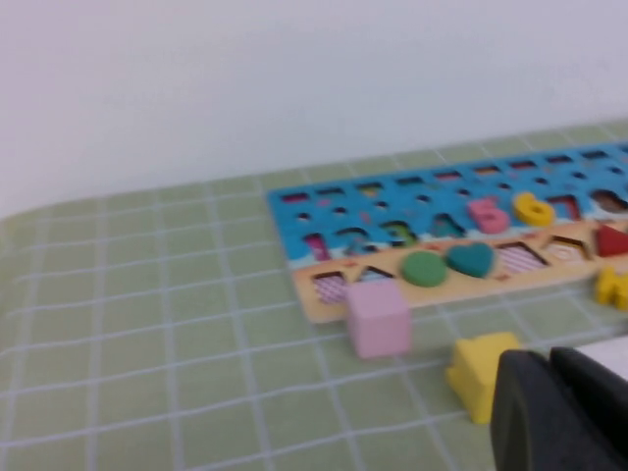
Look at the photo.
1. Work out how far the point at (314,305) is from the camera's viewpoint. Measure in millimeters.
437
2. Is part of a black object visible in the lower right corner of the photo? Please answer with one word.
Yes
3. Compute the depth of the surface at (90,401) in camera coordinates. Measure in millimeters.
374
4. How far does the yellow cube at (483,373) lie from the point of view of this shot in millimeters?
339
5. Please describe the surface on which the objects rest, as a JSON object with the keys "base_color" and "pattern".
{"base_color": "grayish green", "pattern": "grid of pale lines"}
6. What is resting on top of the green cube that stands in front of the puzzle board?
The cube is pink, with nothing on it.
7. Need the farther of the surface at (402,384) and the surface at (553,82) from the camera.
surface at (553,82)
